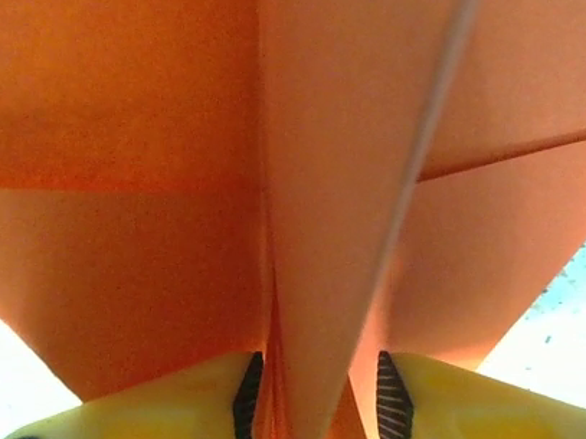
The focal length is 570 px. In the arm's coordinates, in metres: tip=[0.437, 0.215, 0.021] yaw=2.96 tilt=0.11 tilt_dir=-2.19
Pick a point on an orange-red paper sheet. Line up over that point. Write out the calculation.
Orange-red paper sheet: at (293, 88)
Going straight down, the gripper lands at: (321, 379)
Gap right in the image ≈ -0.003 m
Gap up in the image ≈ 0.050 m
Image right, in the arm's axes = (cos(yaw), sin(yaw)) = (cos(2.96), sin(2.96)) = (-0.984, 0.181)
Image up, in the arm's axes = (-sin(yaw), cos(yaw)) = (-0.181, -0.984)
Move = gap right · image right + gap up · image up = -0.003 · (-0.984, 0.181) + 0.050 · (-0.181, -0.984) = (-0.006, -0.050) m
Target = tip + move = (0.437, 0.215) + (-0.006, -0.050) = (0.431, 0.165) m
Length of the move = √((-0.006)² + (-0.050)²) = 0.050 m
Lined up before the move (within 0.02 m)? 0.050 ≥ 0.02, so no
